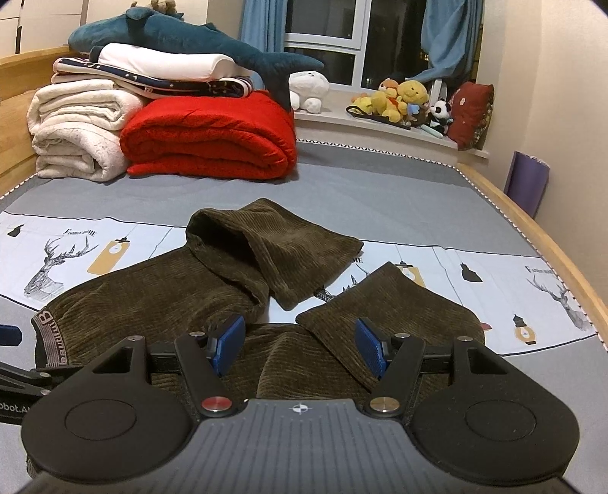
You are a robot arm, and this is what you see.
Distance of point [229, 51] from camera < 40 centimeters? Yes or no?

no

Distance of the plush shark at [182, 42] from camera < 33 centimeters? Yes or no?

no

Distance of point [436, 269] from camera < 100 centimeters? Yes or no?

yes

Distance of point [394, 269] from camera < 100 centimeters? Yes or no?

yes

Distance of point [533, 215] from camera < 200 centimeters? Yes or no?

yes

Distance of point [266, 263] from camera < 20 centimeters? Yes or no?

no

Looking at this photo, is point [461, 82] farther from the camera than point [335, 65]? Yes or no?

no

